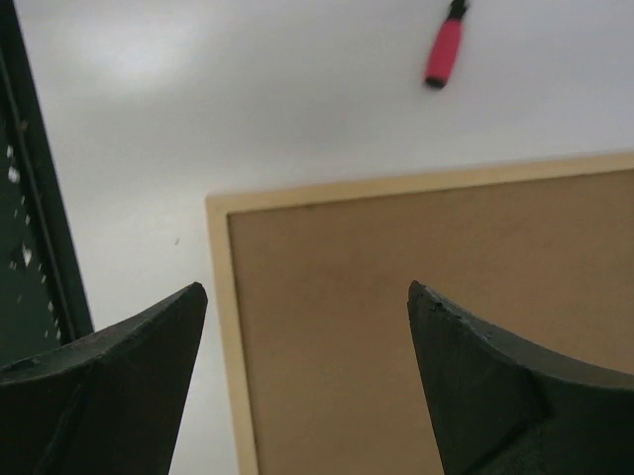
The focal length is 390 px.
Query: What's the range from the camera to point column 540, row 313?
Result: 35.0 cm
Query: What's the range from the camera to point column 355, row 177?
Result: 33.2 cm
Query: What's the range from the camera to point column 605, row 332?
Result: 35.8 cm
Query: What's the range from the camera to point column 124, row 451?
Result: 8.5 cm
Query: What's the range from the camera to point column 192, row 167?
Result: 31.7 cm
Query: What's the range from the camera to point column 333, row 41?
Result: 32.9 cm
